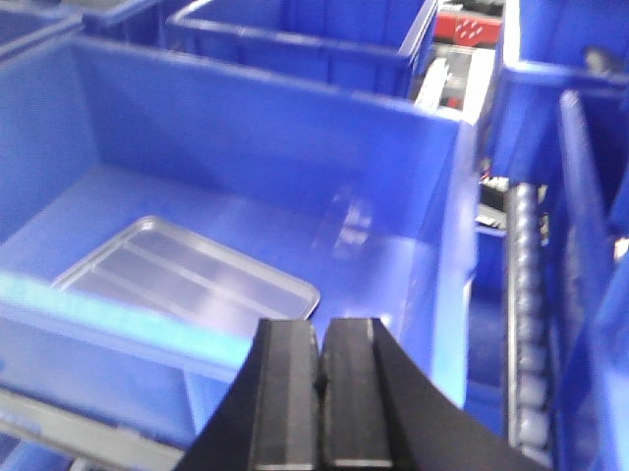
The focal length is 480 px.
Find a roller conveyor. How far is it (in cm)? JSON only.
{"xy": [526, 323], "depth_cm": 49.9}
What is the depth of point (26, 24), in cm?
67.8
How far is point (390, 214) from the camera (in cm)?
55.9
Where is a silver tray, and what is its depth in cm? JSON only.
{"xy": [187, 280], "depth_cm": 49.7}
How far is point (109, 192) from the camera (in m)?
0.591
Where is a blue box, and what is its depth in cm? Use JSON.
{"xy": [295, 108], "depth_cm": 51.9}
